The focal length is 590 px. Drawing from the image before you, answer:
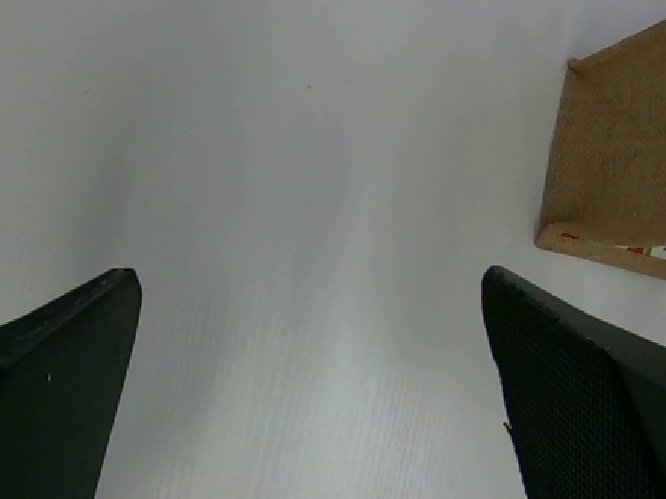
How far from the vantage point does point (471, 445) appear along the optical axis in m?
0.397

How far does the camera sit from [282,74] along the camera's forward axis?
14.55 inches

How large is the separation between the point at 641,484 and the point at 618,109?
1.143 feet

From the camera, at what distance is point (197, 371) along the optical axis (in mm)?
352

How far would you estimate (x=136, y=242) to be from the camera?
13.54 inches

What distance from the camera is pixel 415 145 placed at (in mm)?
392

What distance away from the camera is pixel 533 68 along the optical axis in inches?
16.43

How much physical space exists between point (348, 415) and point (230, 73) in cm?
22.5

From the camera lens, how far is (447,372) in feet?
1.291

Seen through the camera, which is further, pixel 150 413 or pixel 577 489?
pixel 150 413

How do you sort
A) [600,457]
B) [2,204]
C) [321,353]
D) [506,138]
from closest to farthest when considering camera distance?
[600,457], [2,204], [321,353], [506,138]

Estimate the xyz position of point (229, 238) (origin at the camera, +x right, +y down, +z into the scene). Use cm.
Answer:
(-6.3, -0.7, 35.8)

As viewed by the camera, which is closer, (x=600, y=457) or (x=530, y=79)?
(x=600, y=457)

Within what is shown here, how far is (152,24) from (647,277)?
15.04 inches

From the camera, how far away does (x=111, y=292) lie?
0.424ft

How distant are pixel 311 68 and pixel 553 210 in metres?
0.189

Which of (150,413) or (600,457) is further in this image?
(150,413)

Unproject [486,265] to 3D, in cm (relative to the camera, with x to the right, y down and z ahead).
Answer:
(10.2, 1.0, 40.3)

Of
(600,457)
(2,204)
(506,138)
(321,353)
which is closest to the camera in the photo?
(600,457)

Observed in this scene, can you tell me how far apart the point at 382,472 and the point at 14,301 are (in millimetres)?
243

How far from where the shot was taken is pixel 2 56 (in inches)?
12.85

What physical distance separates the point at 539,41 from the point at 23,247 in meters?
0.368

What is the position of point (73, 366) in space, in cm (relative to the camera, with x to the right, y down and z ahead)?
(-4.9, 2.2, 11.0)
